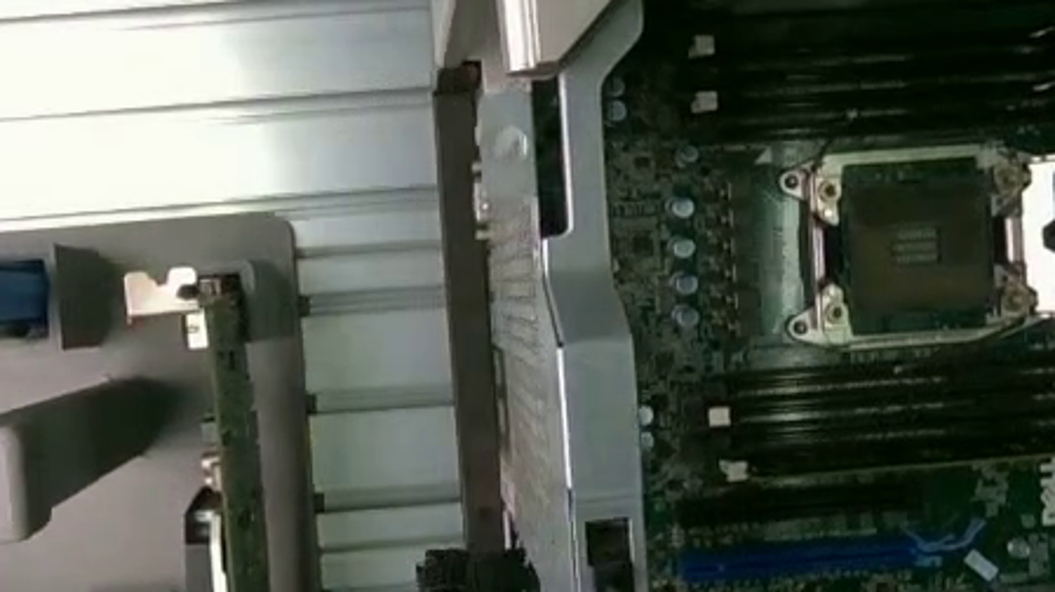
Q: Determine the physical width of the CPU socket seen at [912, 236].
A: 0.084 m
